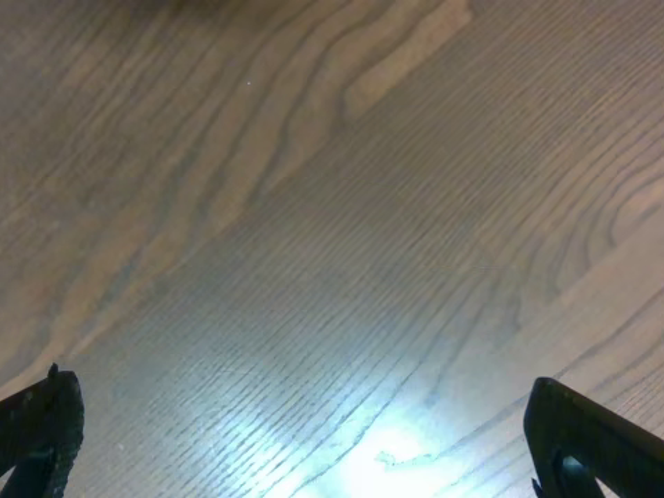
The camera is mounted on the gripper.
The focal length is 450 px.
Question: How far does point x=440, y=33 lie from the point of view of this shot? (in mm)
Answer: Somewhere near 277 millimetres.

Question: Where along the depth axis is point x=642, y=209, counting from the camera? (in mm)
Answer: Approximately 311 millimetres.

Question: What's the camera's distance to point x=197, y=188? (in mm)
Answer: About 264 millimetres from the camera.

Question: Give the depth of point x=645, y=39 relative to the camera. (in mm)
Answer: Point x=645, y=39 sits about 299 millimetres away.

